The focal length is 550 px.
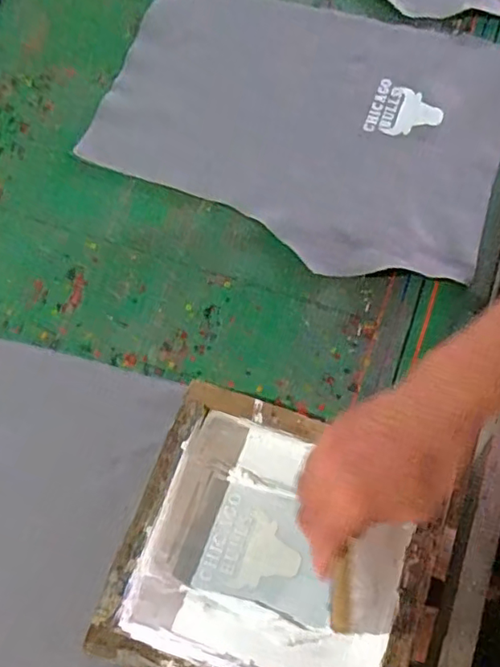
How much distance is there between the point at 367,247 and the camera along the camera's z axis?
0.599 m

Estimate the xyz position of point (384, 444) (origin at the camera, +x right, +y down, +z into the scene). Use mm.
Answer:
(91, 77, 353)

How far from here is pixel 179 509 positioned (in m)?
0.504

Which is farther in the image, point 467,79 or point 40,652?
point 467,79

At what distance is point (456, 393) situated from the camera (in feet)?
1.127

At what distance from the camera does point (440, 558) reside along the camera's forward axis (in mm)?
428

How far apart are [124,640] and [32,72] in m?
0.680

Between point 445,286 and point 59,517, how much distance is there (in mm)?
456

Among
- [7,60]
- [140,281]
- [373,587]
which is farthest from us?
[7,60]

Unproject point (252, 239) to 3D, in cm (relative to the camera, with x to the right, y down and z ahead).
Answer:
(0.7, -9.5, 62.3)

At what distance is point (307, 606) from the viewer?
0.453 metres

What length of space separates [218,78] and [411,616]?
2.110 ft

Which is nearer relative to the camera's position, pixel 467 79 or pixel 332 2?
pixel 467 79

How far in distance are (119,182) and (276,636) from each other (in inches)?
20.41

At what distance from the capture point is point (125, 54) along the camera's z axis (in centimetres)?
75.8

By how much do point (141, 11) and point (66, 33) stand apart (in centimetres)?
10.2

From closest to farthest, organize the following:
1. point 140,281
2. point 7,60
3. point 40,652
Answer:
1. point 40,652
2. point 140,281
3. point 7,60

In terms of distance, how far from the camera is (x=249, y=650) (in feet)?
1.461

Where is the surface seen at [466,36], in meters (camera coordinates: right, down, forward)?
(0.276, -0.362, 0.718)

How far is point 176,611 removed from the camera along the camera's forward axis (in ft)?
1.557

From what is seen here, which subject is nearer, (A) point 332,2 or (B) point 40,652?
(B) point 40,652

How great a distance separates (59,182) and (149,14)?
0.268m

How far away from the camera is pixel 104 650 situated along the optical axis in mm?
428
